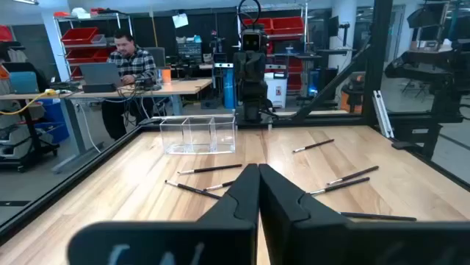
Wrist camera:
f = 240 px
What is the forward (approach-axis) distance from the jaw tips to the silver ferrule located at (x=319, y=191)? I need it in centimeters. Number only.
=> 26.5
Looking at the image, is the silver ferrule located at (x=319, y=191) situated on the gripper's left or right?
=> right
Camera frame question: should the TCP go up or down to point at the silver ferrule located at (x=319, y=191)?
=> down
